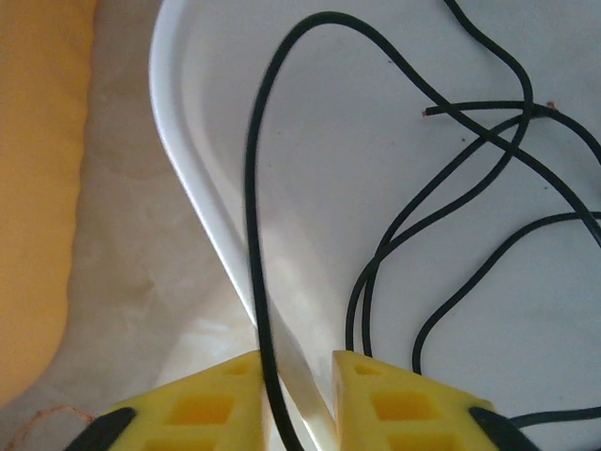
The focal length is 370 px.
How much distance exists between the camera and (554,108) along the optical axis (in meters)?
0.16

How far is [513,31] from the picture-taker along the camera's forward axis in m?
0.16

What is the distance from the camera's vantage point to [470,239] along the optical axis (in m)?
0.15

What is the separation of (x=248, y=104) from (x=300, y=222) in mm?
53

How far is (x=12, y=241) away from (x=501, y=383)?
18.4 cm

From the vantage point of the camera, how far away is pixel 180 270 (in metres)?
0.15

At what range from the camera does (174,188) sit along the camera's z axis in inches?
5.99

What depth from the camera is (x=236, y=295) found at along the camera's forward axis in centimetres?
15.2

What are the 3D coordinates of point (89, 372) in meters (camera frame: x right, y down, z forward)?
(-0.086, 0.058, 0.150)

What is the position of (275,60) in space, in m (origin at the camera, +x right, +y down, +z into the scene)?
(-0.010, -0.069, 0.151)

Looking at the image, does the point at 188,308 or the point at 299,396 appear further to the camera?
the point at 188,308

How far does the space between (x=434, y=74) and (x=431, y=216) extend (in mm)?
60

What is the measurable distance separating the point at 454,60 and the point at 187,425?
0.538 ft

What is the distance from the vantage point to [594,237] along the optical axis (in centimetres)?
15.6

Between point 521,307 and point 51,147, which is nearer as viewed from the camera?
point 51,147

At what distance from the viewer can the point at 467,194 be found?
155 millimetres
